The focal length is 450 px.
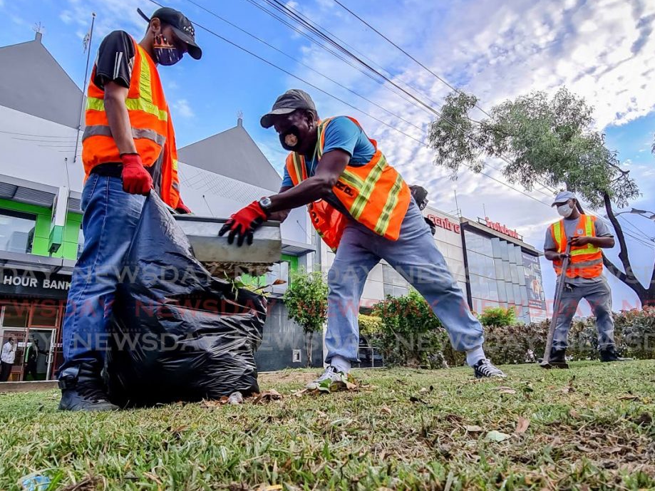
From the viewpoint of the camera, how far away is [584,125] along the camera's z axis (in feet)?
51.6

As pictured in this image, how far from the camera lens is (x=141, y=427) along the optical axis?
48.0 inches

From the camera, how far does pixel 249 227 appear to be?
220 centimetres

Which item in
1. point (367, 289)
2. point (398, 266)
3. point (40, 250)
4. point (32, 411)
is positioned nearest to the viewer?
point (32, 411)

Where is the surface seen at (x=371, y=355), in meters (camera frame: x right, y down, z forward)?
(1.82, 4.52, 18.53)

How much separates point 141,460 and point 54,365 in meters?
15.4

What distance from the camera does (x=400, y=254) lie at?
109 inches

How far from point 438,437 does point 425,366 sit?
5789 millimetres

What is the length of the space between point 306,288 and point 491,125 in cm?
968

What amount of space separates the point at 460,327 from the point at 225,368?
57.2 inches

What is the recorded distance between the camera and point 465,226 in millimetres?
31934

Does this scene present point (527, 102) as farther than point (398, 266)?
Yes

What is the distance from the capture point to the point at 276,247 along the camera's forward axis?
225 cm

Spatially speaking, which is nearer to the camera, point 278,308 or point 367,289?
point 278,308

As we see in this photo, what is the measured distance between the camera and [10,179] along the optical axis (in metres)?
13.1

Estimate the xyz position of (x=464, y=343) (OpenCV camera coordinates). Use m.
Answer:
(0.82, 0.59, 2.69)

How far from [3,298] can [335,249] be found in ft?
45.8

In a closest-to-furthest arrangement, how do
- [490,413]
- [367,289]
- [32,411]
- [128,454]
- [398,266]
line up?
[128,454] < [490,413] < [32,411] < [398,266] < [367,289]

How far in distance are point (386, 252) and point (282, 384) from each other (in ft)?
3.70

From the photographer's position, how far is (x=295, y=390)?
7.92ft

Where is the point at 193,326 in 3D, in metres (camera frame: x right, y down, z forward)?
(-0.57, 0.34, 1.92)

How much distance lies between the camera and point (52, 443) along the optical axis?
1.03 metres

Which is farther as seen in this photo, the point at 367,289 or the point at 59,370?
the point at 367,289
